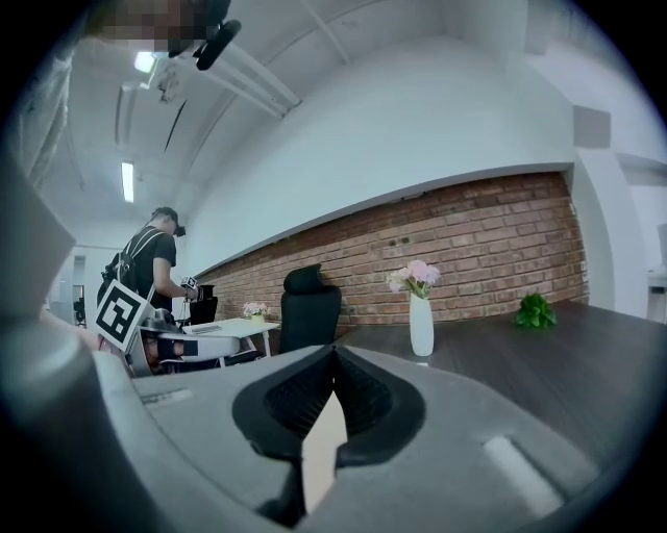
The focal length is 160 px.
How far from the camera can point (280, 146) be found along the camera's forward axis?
118.9 cm

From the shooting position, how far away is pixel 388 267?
83.5cm

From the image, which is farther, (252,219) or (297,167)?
(252,219)

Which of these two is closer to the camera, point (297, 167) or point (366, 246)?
point (366, 246)

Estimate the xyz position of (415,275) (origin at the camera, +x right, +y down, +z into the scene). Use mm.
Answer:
(239, 25, 431)

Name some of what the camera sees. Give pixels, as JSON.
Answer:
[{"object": "board", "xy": [321, 451]}]

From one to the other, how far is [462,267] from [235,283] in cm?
213.0

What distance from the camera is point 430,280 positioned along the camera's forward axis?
16.38 inches

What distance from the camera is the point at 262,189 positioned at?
1276 millimetres

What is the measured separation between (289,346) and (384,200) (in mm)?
1071

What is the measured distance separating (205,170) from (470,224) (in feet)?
11.502

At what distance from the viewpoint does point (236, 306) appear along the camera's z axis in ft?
5.580

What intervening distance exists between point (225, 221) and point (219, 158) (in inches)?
53.92

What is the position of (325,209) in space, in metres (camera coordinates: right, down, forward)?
(-0.049, -0.344, 0.911)

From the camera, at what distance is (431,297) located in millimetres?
709

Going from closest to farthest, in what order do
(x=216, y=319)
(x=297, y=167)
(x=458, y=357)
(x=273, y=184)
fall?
(x=458, y=357), (x=297, y=167), (x=273, y=184), (x=216, y=319)

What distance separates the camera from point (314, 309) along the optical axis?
907mm

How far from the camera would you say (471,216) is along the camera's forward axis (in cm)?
61.4
